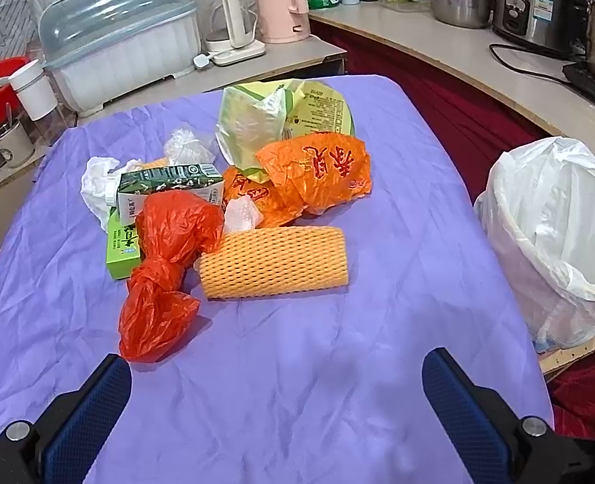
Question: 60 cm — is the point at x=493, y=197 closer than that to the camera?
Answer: yes

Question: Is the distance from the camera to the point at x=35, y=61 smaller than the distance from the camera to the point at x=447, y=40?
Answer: yes

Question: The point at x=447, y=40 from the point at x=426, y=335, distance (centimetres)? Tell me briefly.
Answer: The distance is about 72.0 cm.

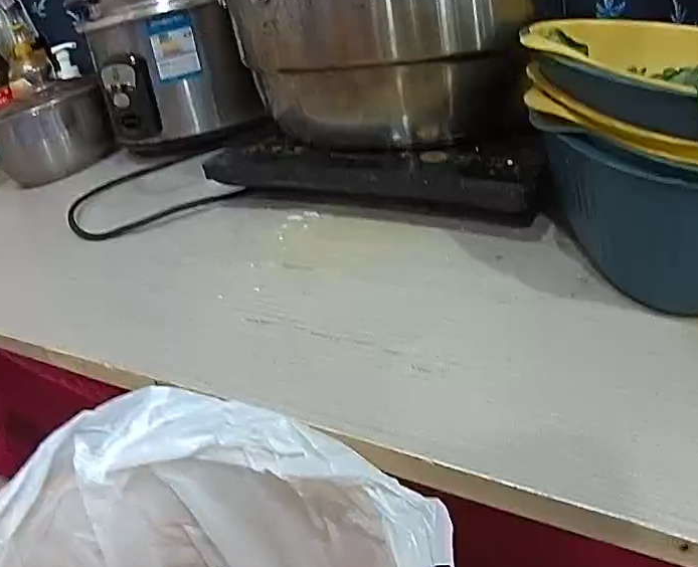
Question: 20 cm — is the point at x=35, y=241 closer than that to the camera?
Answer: no

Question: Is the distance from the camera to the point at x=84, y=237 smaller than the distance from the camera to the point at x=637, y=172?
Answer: no

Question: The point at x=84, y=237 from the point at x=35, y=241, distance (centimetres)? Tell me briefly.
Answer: The distance is about 7.7 cm.

